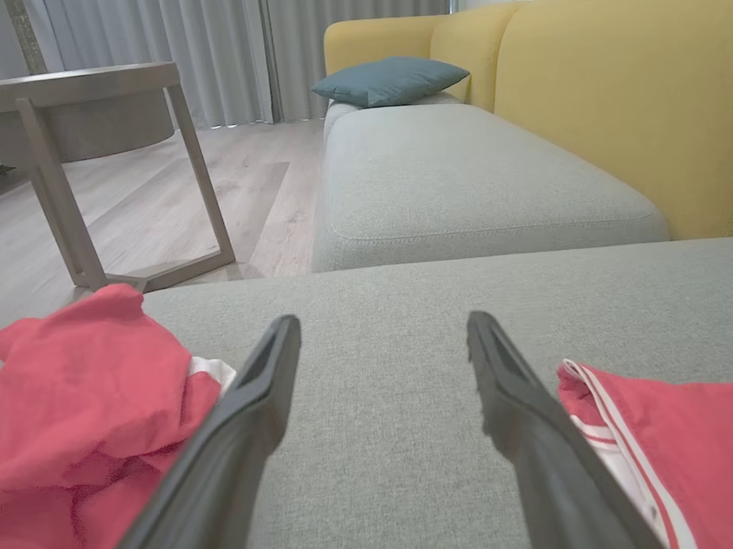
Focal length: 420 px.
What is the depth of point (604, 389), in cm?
23.5
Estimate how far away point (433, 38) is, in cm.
246.6
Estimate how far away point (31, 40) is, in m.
2.557
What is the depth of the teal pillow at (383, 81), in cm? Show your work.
True size ≈ 65.4 cm
Edge pixels: (311, 88), (468, 74)
Apparent size = √((468 - 311)² + (88 - 74)²) = 158 px
Depth = focal length × true size / apparent size = 420 × 65.4 / 158 = 173.8 cm
